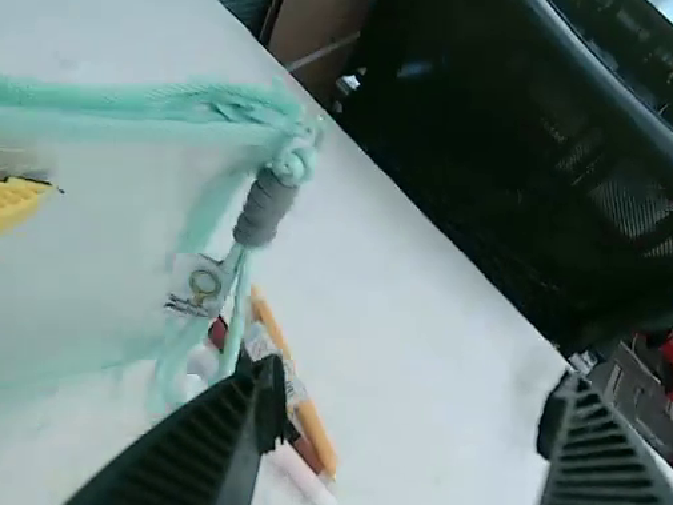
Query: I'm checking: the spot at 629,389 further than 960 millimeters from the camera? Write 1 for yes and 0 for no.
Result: 1
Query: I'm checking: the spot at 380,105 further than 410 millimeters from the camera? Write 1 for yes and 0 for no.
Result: 1
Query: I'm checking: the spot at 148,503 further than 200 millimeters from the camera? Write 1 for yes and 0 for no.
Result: 0
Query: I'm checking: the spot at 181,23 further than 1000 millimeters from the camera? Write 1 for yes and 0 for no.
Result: 0
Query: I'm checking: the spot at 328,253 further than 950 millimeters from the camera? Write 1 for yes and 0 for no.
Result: 0
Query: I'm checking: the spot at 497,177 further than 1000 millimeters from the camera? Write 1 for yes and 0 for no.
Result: 0
